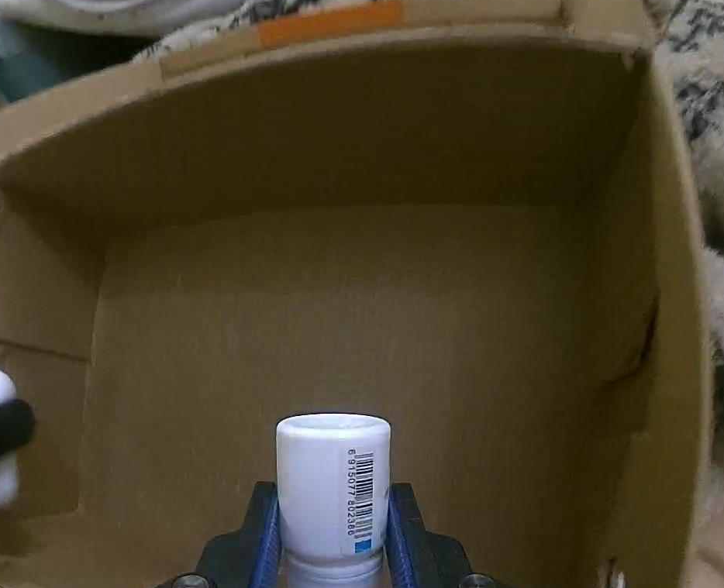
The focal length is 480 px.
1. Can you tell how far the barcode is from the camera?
98 mm from the camera.
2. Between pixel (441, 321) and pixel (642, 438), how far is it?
104 mm
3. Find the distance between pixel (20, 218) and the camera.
Estimated at 204 mm.
